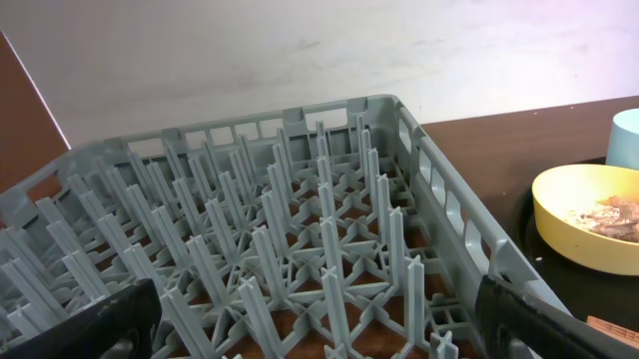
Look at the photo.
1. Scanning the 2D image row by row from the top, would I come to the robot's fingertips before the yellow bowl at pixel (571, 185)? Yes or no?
No.
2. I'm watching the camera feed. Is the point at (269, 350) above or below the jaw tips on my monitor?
The point at (269, 350) appears below the jaw tips in the camera image.
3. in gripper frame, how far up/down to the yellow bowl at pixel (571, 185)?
The up/down move of the end effector in its own frame that lines it up with the yellow bowl at pixel (571, 185) is 7.6 cm down.
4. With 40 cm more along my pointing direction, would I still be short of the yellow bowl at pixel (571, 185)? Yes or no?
No.
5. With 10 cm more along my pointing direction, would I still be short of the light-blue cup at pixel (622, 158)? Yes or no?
Yes.
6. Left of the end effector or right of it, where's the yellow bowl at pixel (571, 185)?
Right, that's it.
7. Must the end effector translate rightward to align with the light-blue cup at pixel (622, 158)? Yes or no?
Yes.
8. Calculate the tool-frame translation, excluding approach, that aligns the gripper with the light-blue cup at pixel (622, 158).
You'd move 30.4 cm to the right and 5.0 cm down.
